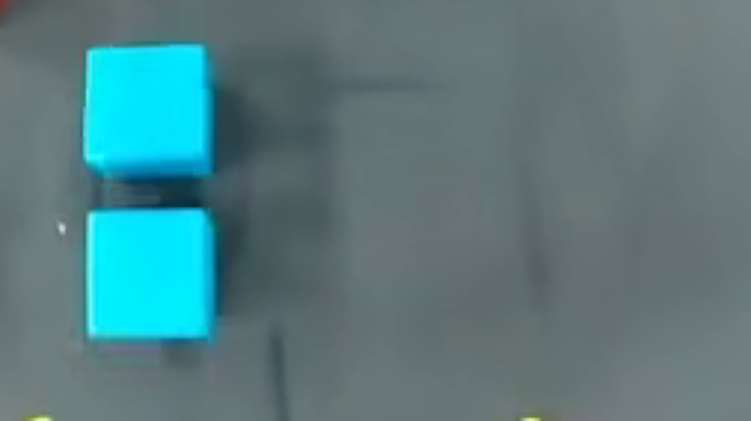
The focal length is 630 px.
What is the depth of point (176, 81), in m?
0.15
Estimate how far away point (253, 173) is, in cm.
17.9
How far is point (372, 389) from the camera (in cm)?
17.6
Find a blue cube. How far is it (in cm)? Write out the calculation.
Pixel: (149, 259)
Edges: (87, 274), (215, 274)
Apparent span = 215 - 87 = 128 px
Actual span ≈ 3.1 cm
Distance from the camera = focal length · actual span / apparent span = 630 · 3.1 / 128 = 15.3 cm
